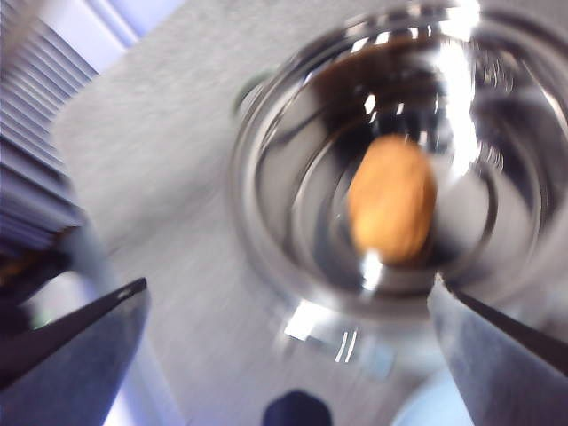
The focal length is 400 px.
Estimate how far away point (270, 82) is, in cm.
31.5
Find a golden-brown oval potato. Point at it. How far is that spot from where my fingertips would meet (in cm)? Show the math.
Where the fingertips would meet: at (290, 288), depth ≈ 13.4 cm
Golden-brown oval potato: at (392, 198), depth ≈ 27.4 cm
Ahead = object depth - fingertip depth = 27.4 - 13.4 = 14.0 cm
Right of the fingertips ≈ 7.0 cm
Down from the fingertips ≈ -3.5 cm
Distance = √(ahead² + right² + down²) = √(14.0² + 7.0² + (-3.5)²) = 16.0 cm
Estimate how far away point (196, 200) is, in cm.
47.3
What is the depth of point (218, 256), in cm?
42.8
